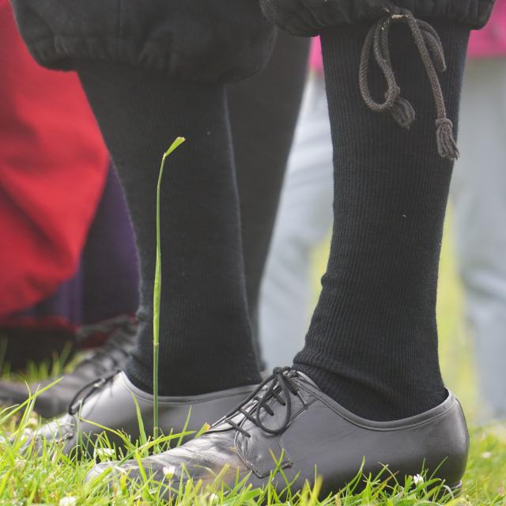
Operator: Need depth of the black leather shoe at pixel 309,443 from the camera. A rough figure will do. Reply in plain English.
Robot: The black leather shoe at pixel 309,443 is at a depth of 0.92m.
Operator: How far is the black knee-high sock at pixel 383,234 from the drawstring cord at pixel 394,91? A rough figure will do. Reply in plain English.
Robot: The direct distance between the black knee-high sock at pixel 383,234 and the drawstring cord at pixel 394,91 works out to 0.11m.
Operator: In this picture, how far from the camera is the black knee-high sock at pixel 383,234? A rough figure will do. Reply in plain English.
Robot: The estimated depth of the black knee-high sock at pixel 383,234 from the camera is 0.93m.
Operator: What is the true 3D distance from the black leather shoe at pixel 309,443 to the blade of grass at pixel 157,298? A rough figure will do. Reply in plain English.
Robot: Measured in 3D, the distance from the black leather shoe at pixel 309,443 to the blade of grass at pixel 157,298 is 0.16m.
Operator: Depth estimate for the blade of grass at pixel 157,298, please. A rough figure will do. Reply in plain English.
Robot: In camera coordinates, the blade of grass at pixel 157,298 has a depth of 0.89m.
